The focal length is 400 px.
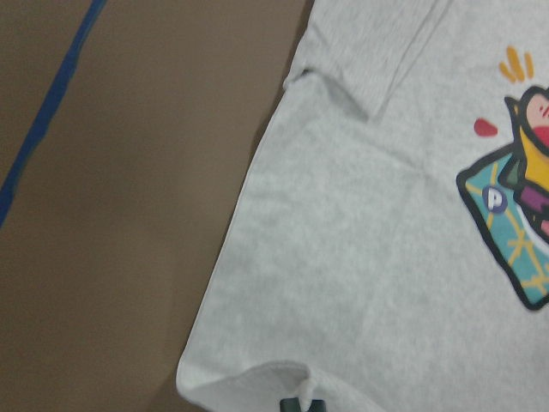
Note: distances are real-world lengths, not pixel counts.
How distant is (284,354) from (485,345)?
0.17 metres

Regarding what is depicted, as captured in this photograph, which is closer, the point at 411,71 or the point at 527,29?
the point at 411,71

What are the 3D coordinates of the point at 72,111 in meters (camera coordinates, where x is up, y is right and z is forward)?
(0.069, -0.144, 0.284)

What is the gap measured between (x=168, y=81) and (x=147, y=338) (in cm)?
18.7

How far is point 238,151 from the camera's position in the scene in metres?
0.30

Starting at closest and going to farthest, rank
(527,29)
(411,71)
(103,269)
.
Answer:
(103,269) → (411,71) → (527,29)

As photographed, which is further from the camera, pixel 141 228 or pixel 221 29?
pixel 221 29

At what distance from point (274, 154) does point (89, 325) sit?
0.18 meters

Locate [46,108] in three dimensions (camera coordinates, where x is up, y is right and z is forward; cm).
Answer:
(7.0, -16.1, 28.1)

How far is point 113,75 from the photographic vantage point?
0.29m

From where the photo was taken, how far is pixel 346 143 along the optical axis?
322 millimetres

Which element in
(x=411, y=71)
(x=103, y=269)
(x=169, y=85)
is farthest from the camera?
(x=411, y=71)

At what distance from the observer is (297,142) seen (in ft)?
1.03

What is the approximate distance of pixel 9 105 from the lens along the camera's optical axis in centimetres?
27.6

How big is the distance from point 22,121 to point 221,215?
15.2 centimetres

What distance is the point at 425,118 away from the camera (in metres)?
0.34

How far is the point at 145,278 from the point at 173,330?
0.136 feet

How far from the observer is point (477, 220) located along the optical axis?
33.5 cm

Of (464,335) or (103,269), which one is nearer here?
(103,269)

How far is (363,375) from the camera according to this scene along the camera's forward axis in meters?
0.30

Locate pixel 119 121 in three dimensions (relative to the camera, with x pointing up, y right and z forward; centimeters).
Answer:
(6.3, -11.3, 29.0)

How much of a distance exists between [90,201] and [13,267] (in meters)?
0.06

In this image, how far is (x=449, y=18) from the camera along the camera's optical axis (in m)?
0.36
